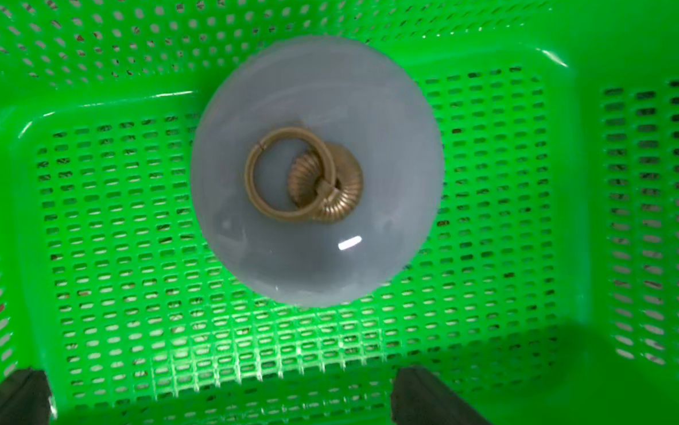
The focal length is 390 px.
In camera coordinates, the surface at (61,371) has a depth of 183 mm.
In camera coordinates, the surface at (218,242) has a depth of 116 mm.
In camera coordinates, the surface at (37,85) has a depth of 142 mm.
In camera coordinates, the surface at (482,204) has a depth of 241 mm.
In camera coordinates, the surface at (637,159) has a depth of 231 mm.
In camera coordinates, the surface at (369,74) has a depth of 120 mm.
